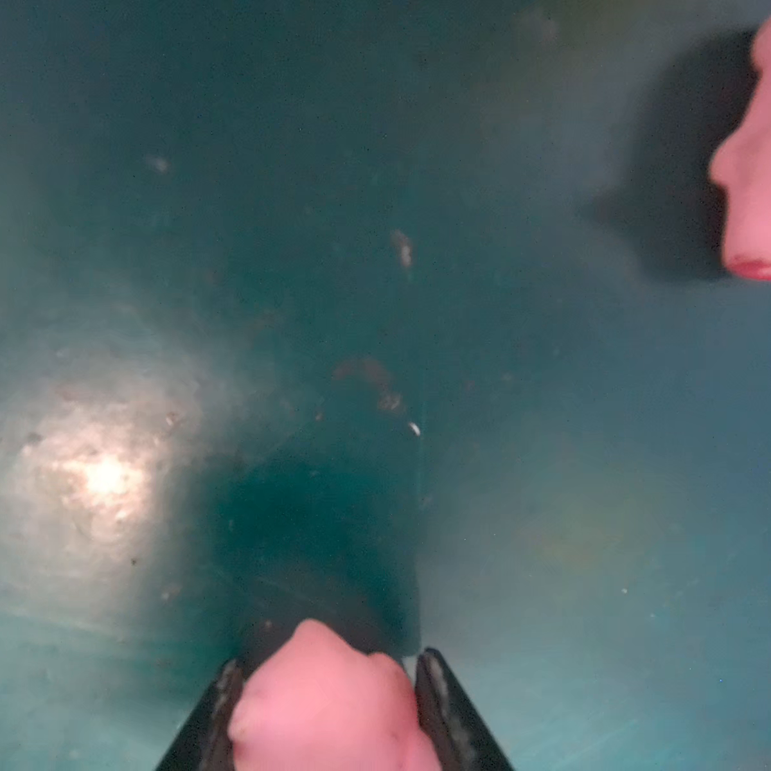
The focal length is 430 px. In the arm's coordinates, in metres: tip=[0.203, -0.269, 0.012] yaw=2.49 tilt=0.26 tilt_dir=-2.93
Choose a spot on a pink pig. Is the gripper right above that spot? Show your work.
Pink pig: at (323, 707)
Where the gripper would land: (328, 662)
Error right in the image ~ -0.003 m
Error up in the image ~ 0.002 m
Image right, in the arm's axes = (cos(yaw), sin(yaw)) = (cos(2.49), sin(2.49)) = (-0.795, 0.606)
Image up, in the arm's axes = (-sin(yaw), cos(yaw)) = (-0.606, -0.795)
Move = error right * image right + error up * image up = -0.003 * (-0.795, 0.606) + 0.002 * (-0.606, -0.795) = (0.001, -0.003) m
New position = tip + move = (0.203, -0.269) + (0.001, -0.003) = (0.204, -0.272) m
Distance to move = sqrt(0.001**2 + (-0.003)**2) = 0.003 m
Lined up (within 0.02 m)? 0.003 < 0.02, so yes
